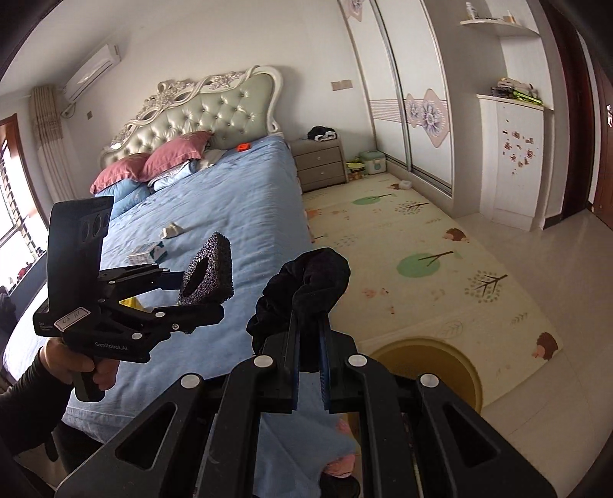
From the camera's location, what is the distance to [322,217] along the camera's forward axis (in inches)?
60.62

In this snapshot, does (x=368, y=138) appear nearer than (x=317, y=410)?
No

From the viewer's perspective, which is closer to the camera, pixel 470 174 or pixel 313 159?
pixel 470 174

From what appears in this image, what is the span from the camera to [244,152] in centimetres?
150.8

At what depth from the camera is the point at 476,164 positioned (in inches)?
39.81

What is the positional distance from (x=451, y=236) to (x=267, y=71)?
6.312ft

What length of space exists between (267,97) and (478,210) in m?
1.857

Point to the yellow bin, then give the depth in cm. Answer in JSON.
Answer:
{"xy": [433, 364], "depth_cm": 44.6}

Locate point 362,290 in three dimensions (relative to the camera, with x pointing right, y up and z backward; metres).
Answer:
(0.235, -0.137, -0.955)

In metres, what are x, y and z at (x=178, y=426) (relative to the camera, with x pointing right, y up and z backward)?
(-0.034, -0.046, -0.044)

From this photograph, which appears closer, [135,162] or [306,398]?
[306,398]

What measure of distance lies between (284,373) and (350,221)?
139.5 centimetres

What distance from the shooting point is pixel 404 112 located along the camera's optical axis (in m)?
1.353

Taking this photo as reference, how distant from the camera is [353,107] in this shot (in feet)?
6.150

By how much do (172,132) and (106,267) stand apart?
1736mm

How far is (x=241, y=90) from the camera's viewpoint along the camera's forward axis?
1603 mm

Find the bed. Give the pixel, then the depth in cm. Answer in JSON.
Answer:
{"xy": [238, 199], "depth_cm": 67.2}

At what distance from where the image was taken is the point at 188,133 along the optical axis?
1.585 meters

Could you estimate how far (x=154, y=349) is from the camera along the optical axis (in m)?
0.252
